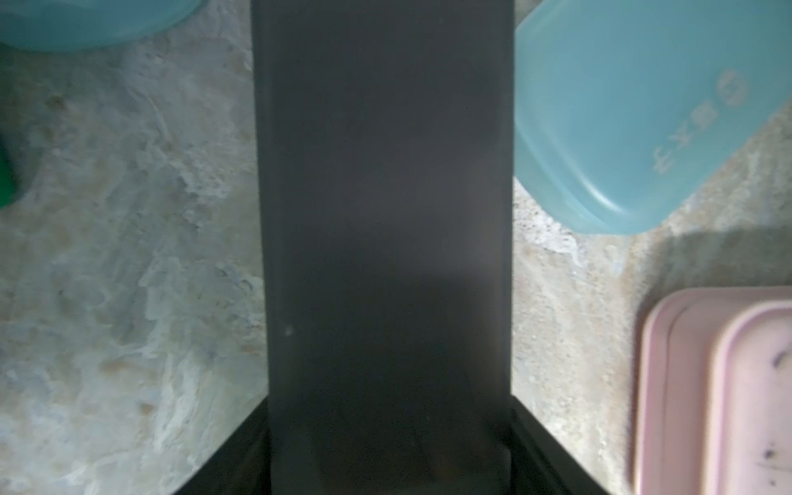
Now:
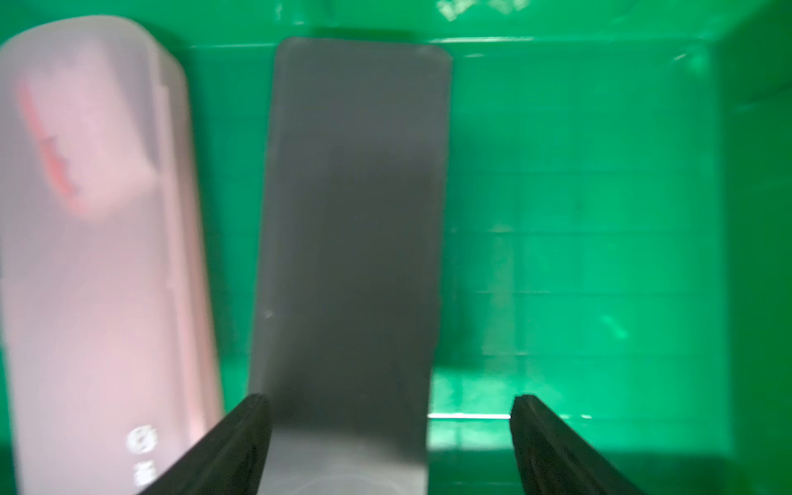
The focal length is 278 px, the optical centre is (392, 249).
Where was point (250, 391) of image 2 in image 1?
moved
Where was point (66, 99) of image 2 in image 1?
out of view
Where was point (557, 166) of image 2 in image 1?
out of view
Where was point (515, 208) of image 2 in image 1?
out of view
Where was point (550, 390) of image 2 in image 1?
out of view
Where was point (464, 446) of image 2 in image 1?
out of view
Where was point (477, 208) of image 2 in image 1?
out of view
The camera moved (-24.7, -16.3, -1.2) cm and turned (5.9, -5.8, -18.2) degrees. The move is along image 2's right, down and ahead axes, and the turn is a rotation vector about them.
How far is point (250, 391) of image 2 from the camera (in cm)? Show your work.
In image 1: it moved, so can't triangulate
Depth by eye ≈ 9.8 cm
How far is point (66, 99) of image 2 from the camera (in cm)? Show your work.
In image 1: out of view, so can't triangulate
Depth by eye ≈ 11.9 cm
